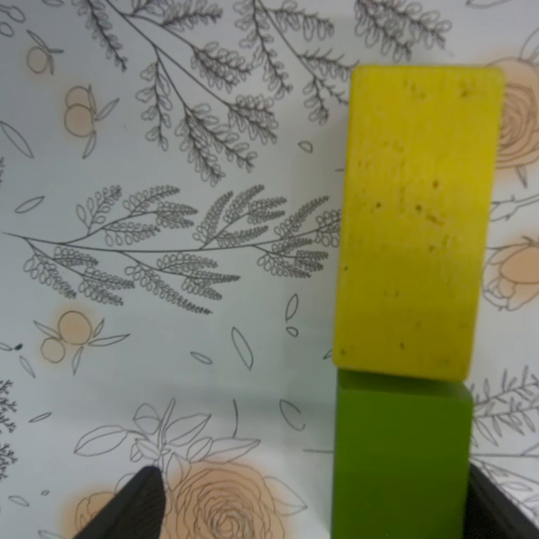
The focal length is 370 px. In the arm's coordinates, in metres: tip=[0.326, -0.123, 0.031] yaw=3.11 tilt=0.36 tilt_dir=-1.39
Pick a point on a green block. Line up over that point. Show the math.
Green block: pixel (399, 486)
Where the gripper would land: (307, 438)
Gap right in the image ~ 0.022 m
Gap up in the image ~ 0.007 m, after correcting for the viewing angle (in raw pixels, the point is below the landing spot)
Image right, in the arm's axes = (cos(yaw), sin(yaw)) = (cos(3.11), sin(3.11)) = (-1.000, 0.032)
Image up, in the arm's axes = (-sin(yaw), cos(yaw)) = (-0.032, -1.000)
Move = gap right * image right + gap up * image up = 0.022 * (-1.000, 0.032) + 0.007 * (-0.032, -1.000) = (-0.022, -0.006) m
Target = tip + move = (0.326, -0.123) + (-0.022, -0.006) = (0.304, -0.129) m
Distance to move = sqrt((-0.022)**2 + (-0.006)**2) = 0.023 m
Lined up before the move (within 0.02 m)? 0.023 >= 0.02, so no
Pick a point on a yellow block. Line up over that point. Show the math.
Yellow block: pixel (416, 220)
Where the gripper would land: (307, 438)
Gap right in the image ~ 0.024 m
Gap up in the image ~ 0.062 m
Image right, in the arm's axes = (cos(yaw), sin(yaw)) = (cos(3.11), sin(3.11)) = (-1.000, 0.032)
Image up, in the arm's axes = (-sin(yaw), cos(yaw)) = (-0.032, -1.000)
Move = gap right * image right + gap up * image up = 0.024 * (-1.000, 0.032) + 0.062 * (-0.032, -1.000) = (-0.026, -0.061) m
Target = tip + move = (0.326, -0.123) + (-0.026, -0.061) = (0.300, -0.184) m
Distance to move = sqrt((-0.026)**2 + (-0.061)**2) = 0.066 m
Lined up before the move (within 0.02 m)? 0.066 >= 0.02, so no
